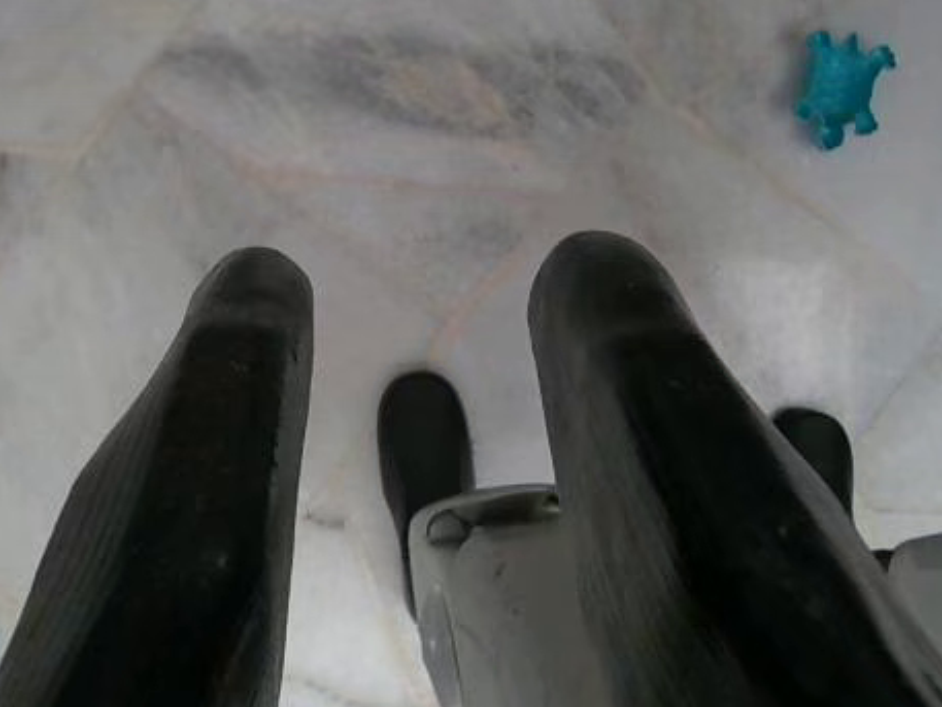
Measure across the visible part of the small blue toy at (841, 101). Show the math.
True size ≈ 9.3 cm
Endpoints: (834, 149), (853, 33)
Size in pixels = √((853 − 834)² + (149 − 33)²) = 118 px
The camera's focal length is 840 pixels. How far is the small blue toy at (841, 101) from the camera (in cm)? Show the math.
Depth = focal length × true size / size in pixels = 840 × 9.3 / 118 = 66.2 cm
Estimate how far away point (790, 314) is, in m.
0.658
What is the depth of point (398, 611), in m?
0.649
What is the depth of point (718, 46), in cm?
66.3
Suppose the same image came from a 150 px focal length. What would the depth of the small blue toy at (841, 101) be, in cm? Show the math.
Depth = focal length × true size / size in pixels = 150 × 9.3 / 118 = 11.8 cm
